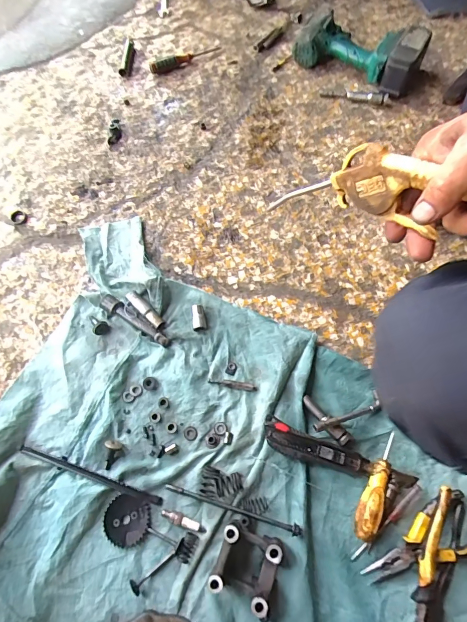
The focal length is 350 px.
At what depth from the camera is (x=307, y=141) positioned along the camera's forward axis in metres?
0.690

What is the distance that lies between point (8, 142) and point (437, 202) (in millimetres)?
812

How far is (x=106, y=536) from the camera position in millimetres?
465

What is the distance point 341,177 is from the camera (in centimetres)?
30.4

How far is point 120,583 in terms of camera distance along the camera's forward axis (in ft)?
1.463

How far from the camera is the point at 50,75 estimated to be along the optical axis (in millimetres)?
790

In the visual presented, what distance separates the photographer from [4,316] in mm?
588

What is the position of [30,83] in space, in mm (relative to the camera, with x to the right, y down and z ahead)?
(-446, -499, 774)

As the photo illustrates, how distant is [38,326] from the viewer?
577 millimetres

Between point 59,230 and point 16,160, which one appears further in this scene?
point 16,160

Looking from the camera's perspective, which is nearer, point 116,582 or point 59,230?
point 116,582

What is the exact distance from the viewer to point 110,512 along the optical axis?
0.473 meters

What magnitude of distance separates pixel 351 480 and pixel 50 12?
1.190 meters

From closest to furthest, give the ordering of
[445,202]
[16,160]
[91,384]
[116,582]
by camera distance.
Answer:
[445,202], [116,582], [91,384], [16,160]

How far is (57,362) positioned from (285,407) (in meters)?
0.351

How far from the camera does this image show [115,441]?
1.622ft

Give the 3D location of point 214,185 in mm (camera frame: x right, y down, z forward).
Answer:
(-35, -235, 660)

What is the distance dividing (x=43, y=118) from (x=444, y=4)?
91.0 centimetres

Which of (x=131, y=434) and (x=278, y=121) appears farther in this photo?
(x=278, y=121)

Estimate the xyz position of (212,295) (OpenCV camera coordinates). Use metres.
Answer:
(-0.035, -0.025, 0.576)

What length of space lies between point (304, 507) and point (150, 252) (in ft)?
1.491

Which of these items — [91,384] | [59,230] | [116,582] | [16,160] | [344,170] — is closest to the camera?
[344,170]

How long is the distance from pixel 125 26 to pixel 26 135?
1.212 ft
